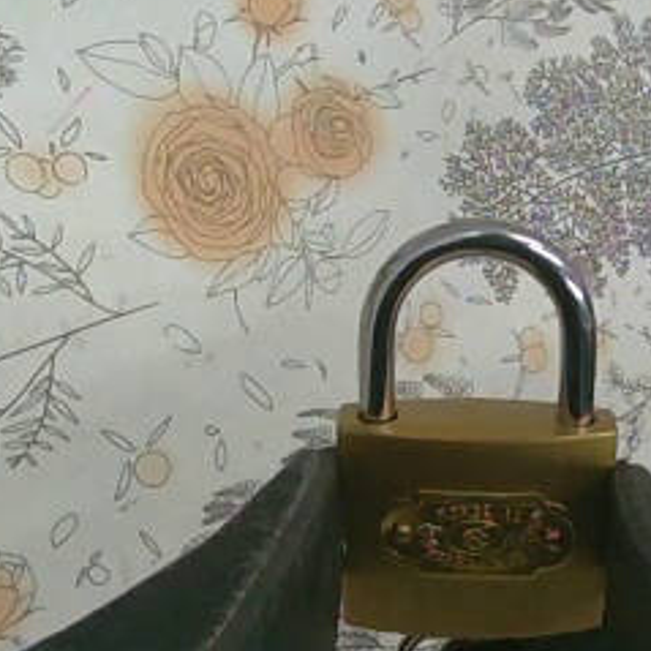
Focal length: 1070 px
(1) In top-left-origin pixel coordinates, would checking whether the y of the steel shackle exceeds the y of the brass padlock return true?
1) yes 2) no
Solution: 2)
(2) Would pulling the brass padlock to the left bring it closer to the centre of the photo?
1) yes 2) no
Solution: 1)
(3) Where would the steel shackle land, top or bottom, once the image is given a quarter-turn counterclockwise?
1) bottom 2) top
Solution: 2)
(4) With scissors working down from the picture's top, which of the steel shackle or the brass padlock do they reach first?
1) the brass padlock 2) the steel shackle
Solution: 2)
